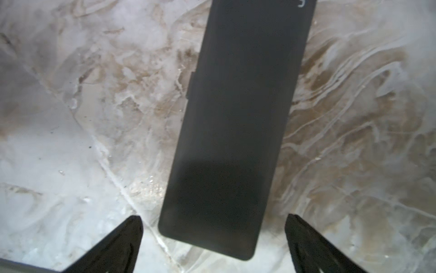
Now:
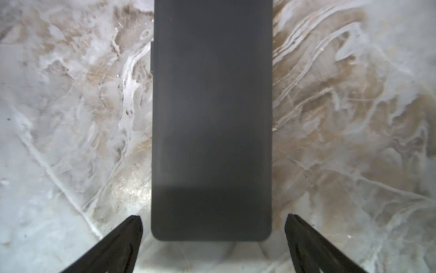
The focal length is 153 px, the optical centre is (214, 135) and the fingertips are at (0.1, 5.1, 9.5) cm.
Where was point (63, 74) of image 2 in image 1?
[134, 109]
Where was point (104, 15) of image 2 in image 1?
[169, 58]
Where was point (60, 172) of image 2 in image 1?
[132, 192]
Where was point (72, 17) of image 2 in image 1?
[142, 60]
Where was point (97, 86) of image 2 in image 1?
[163, 119]
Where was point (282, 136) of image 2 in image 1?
[325, 164]
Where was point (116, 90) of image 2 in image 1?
[179, 123]
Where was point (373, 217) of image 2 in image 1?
[409, 240]
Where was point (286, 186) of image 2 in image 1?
[328, 209]
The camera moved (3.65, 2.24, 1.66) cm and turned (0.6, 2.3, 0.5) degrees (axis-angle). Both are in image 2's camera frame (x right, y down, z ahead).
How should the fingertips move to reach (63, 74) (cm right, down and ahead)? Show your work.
In image 1: (134, 109)
Lens distortion: small
Corrected for the turn = (134, 109) rotated by (-0.6, -2.3, -0.5) degrees = (126, 111)
Shift in x = 126 - 63 = 63 px
Pixels from centre = 126 - 214 = -88 px
Depth = (focal length * move right - pixels from centre * move ahead) / shift = (153 * 3.65 - (-88) * 1.66) / 63 = (558.45 - (-146.08)) / 63 = 704.53 / 63 = 11.2 cm
Right of the camera ≈ -11.2 cm
Down from the camera ≈ -4.2 cm
From the fingertips = (right, down, depth) - fingertips = (-11.2, -4.2, 11.2) - (0.1, 5.1, 9.5) = (-11.3, -9.3, 1.7) cm
Between the fingers? no
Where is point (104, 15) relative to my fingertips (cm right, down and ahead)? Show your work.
In image 1: (169, 58)
Lens distortion: small
Corrected for the turn = (169, 58) rotated by (-0.6, -2.3, -0.5) degrees = (162, 59)
Shift in x = 162 - 104 = 58 px
Pixels from centre = 162 - 214 = -52 px
Depth = (focal length * move right - pixels from centre * move ahead) / shift = (153 * 3.65 - (-52) * 1.66) / 58 = (558.45 - (-86.32)) / 58 = 644.77 / 58 = 11.1 cm
Right of the camera ≈ -8.0 cm
Down from the camera ≈ -8.1 cm
From the fingertips = (right, down, depth) - fingertips = (-8.0, -8.1, 11.1) - (0.1, 5.1, 9.5) = (-8.1, -13.2, 1.6) cm
Between the fingers? no
